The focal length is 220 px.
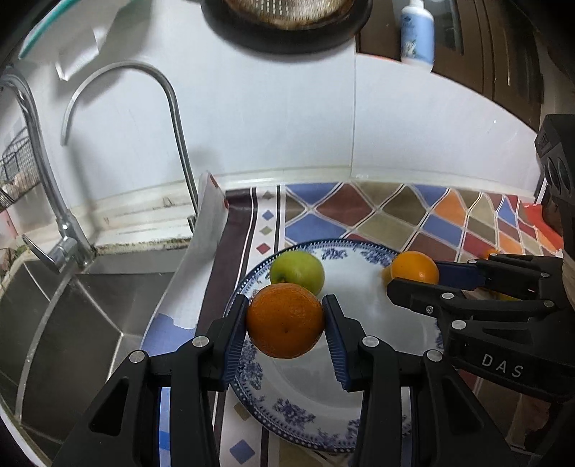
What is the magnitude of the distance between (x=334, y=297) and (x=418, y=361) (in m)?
0.05

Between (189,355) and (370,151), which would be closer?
(189,355)

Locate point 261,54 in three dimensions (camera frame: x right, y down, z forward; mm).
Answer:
(-31, -253, 213)

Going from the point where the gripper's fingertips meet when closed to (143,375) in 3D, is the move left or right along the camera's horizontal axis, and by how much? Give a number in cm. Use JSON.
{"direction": "left", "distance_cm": 4.8}

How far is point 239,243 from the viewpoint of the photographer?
0.932 feet

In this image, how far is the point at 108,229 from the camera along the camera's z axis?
34.0 cm

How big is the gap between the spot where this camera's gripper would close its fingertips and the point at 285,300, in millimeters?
31

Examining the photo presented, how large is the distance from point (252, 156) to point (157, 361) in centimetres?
30.2

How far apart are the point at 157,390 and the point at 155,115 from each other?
34.6 centimetres

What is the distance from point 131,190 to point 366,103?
417mm

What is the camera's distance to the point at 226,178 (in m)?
0.33

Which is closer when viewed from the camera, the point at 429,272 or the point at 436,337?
the point at 429,272

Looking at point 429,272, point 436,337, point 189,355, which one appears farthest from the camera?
point 436,337

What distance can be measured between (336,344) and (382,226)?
0.849 ft

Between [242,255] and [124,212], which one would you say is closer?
[242,255]

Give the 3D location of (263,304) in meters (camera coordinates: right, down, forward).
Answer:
(-0.010, 0.028, 0.100)

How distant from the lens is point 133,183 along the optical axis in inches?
12.34

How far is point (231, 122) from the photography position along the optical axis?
27.5 cm

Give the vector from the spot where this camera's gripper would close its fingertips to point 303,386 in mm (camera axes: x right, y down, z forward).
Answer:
(14, 72, 10)

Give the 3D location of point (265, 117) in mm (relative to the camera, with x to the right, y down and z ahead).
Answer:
(-27, -178, 275)

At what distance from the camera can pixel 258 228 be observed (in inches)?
12.19

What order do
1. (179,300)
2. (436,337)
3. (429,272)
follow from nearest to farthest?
(429,272) < (436,337) < (179,300)

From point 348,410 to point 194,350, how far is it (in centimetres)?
12.3

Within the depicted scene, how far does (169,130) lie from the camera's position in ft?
0.88

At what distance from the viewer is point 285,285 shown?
112 millimetres

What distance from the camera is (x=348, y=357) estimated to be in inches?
2.73

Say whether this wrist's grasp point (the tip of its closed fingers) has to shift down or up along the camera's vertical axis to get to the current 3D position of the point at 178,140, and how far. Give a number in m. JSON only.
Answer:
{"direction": "up", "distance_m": 0.146}
